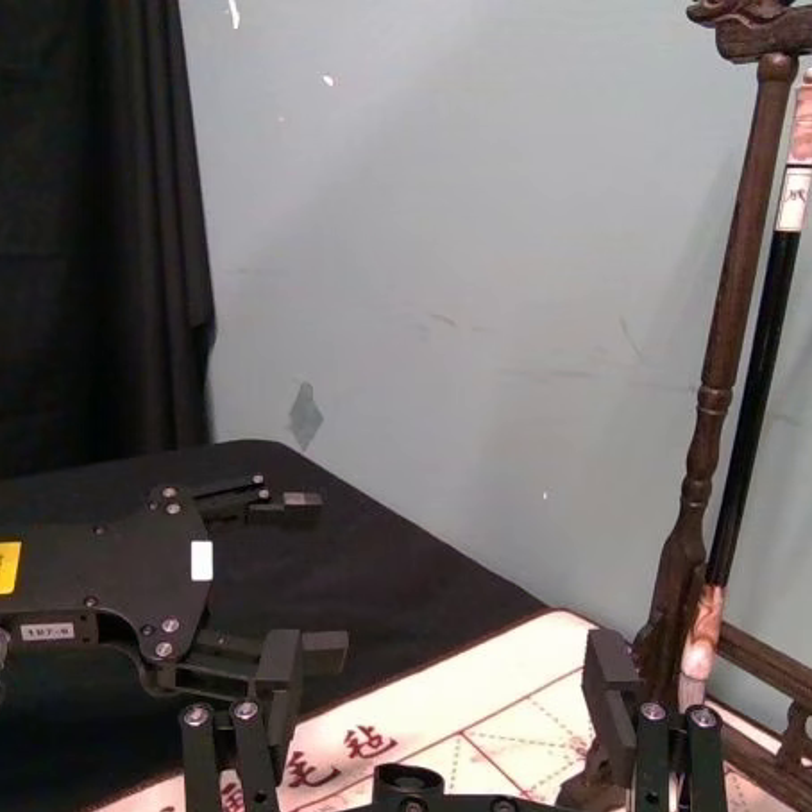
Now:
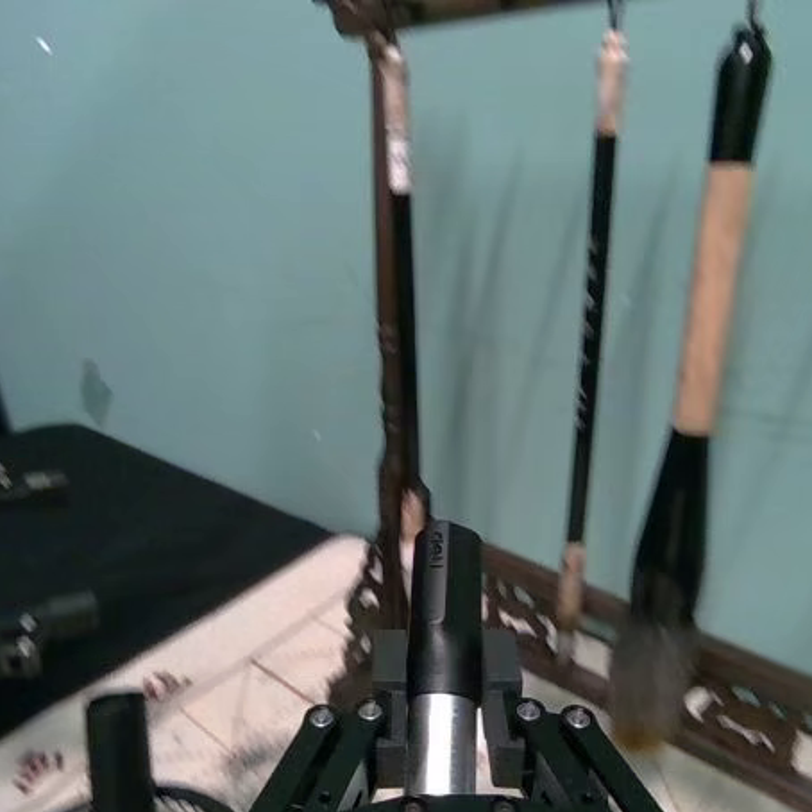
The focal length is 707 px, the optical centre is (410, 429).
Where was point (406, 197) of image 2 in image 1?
[795, 238]
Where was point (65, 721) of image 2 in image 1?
hidden
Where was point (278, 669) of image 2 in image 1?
[492, 751]
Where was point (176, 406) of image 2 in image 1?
[388, 442]
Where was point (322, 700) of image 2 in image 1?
[547, 795]
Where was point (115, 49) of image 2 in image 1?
[399, 84]
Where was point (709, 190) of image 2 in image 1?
out of view
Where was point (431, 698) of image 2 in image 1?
out of view
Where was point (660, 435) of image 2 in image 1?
out of view
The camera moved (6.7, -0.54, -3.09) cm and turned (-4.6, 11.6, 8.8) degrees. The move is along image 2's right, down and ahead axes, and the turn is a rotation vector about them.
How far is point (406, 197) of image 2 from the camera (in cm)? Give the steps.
In image 1: (795, 238)
Lens distortion: small
Without the rotation = (795, 238) rotated by (4.6, -11.6, -8.8) degrees = (599, 150)
Parallax in x = 599 − 406 = 193 px
Pixels from centre = 599 − 410 = 189 px
Depth = (focal length × move right − pixels from centre × move ahead) / parallax = (707 × 6.7 − 189 × (-3.09)) / 193 = (4736.9 − (-584.01)) / 193 = 5320.91 / 193 = 27.6 cm
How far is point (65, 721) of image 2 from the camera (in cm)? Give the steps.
In image 1: hidden, so can't triangulate
Depth ≈ 37.5 cm
